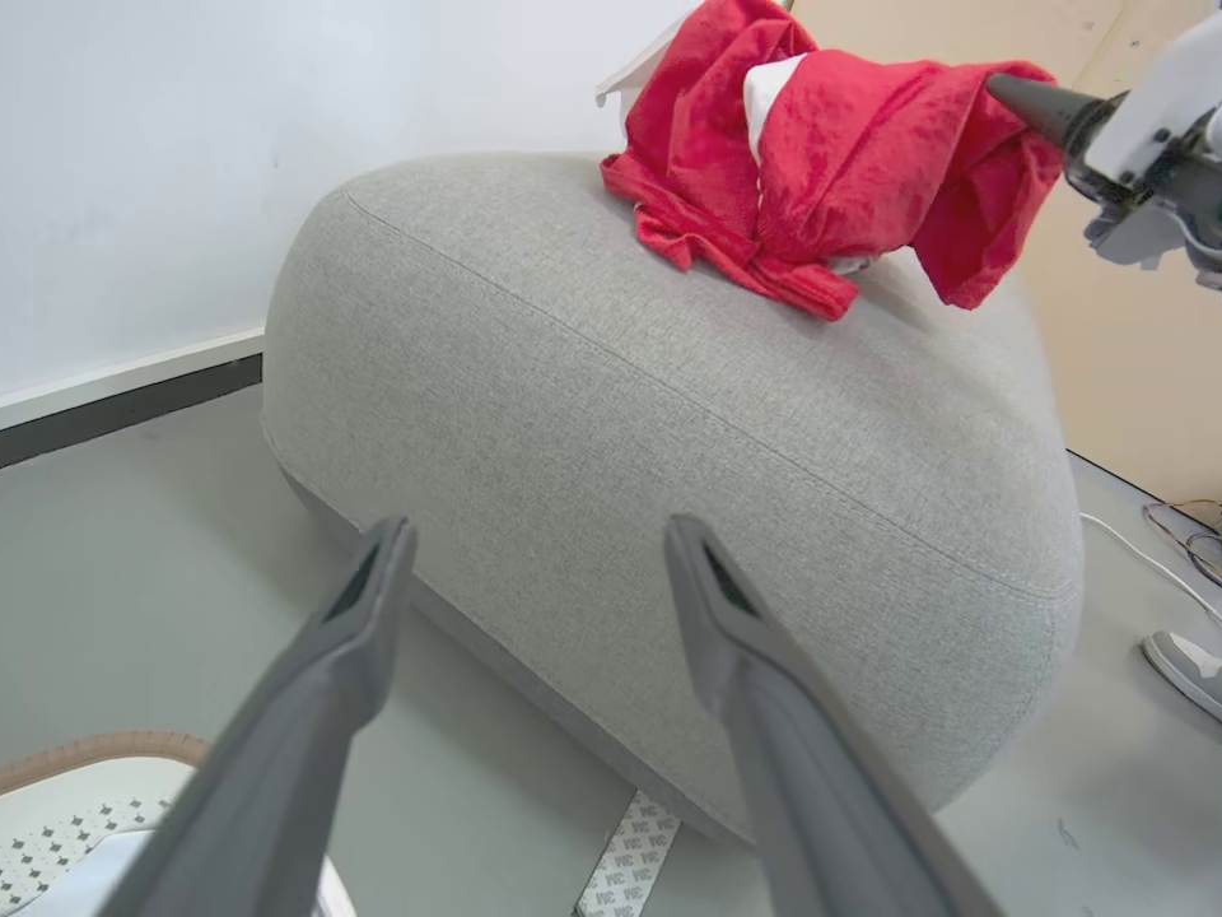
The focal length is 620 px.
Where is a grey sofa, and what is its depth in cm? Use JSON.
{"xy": [662, 420], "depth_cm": 33.1}
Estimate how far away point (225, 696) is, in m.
0.46
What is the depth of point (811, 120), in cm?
34.2
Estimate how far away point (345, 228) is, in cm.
40.7
